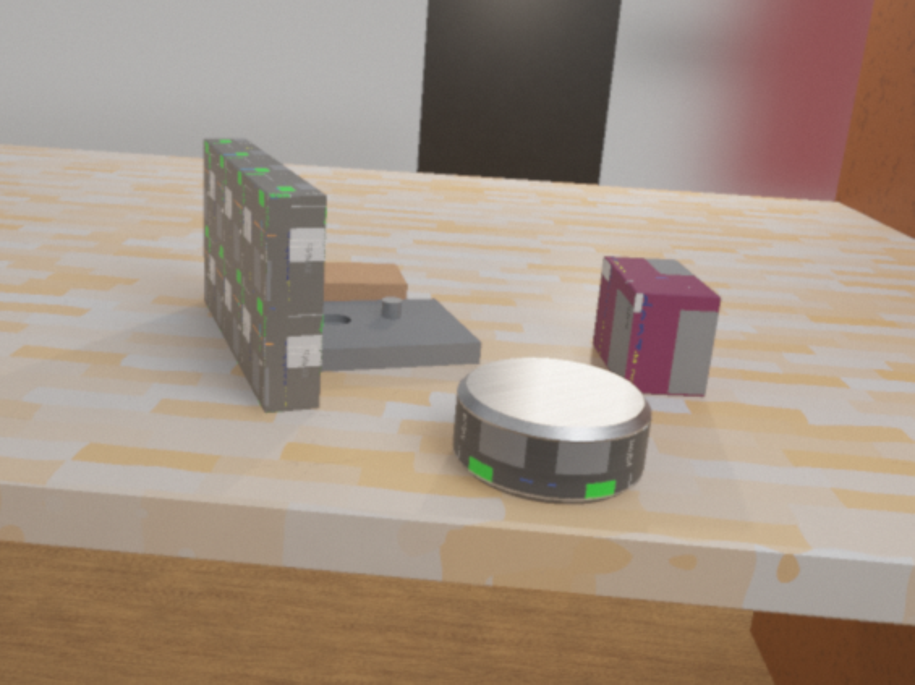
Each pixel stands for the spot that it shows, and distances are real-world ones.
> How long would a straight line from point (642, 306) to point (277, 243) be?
19.5 cm.
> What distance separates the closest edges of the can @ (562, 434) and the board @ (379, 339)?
7.7 cm.
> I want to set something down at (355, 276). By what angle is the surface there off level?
1°.
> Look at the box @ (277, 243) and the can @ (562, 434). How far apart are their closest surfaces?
7.2 cm.
